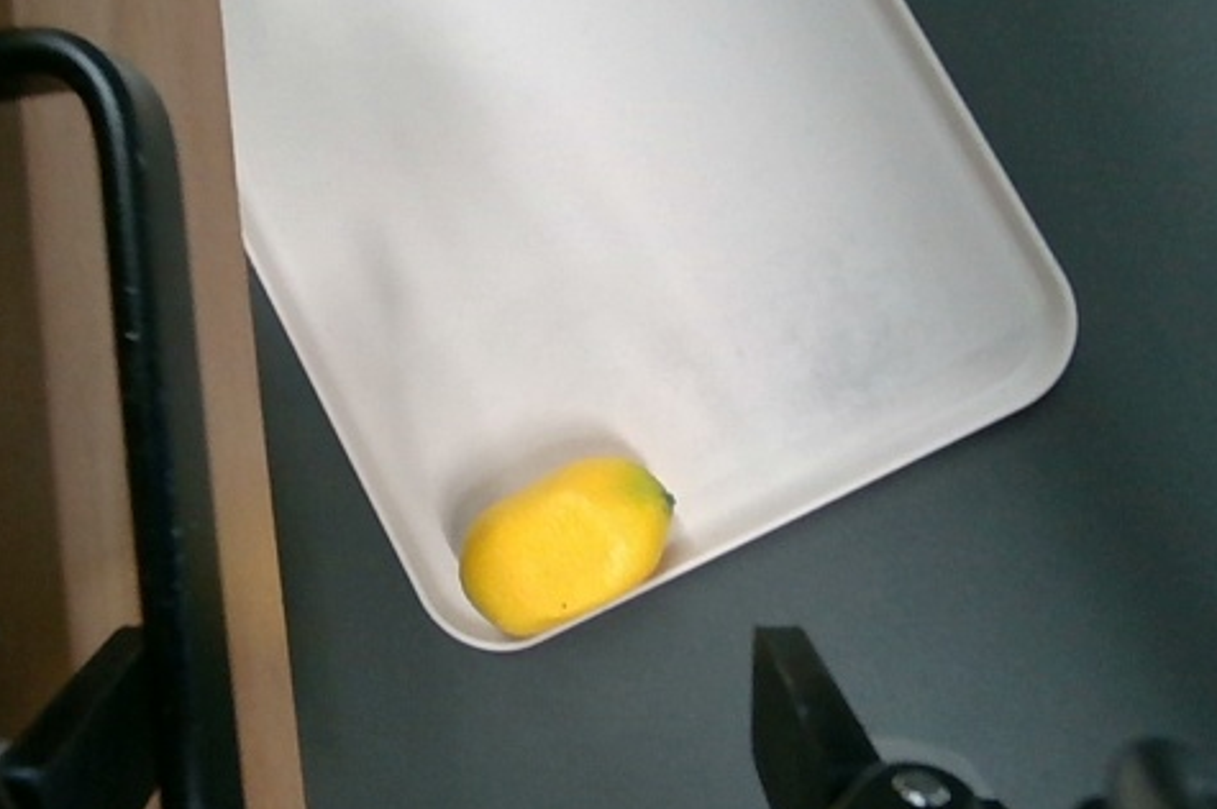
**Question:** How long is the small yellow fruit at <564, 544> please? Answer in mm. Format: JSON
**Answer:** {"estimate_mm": 81}

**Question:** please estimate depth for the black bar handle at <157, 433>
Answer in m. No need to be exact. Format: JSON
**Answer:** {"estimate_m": 0.13}

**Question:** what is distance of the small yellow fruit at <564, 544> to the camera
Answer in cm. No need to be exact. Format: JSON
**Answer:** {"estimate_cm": 35}

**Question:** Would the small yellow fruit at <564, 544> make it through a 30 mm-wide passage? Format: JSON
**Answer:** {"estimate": false}

